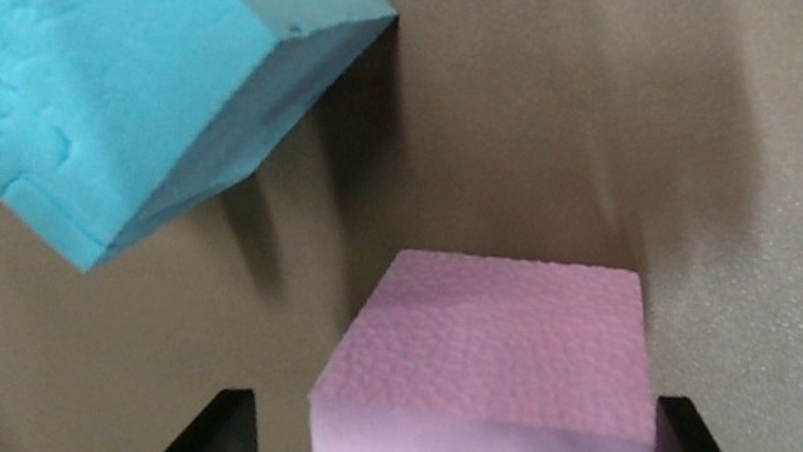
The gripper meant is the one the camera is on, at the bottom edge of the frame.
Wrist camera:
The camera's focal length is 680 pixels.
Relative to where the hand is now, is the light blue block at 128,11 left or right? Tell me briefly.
The light blue block at 128,11? left.
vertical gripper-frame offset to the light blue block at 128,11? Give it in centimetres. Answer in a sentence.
You need 9.2 cm up.
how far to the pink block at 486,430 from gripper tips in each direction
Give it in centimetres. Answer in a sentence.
Head 0.8 cm right, 2.4 cm up and 4.9 cm back.
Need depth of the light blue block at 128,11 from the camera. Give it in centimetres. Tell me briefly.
Around 10.1 cm.
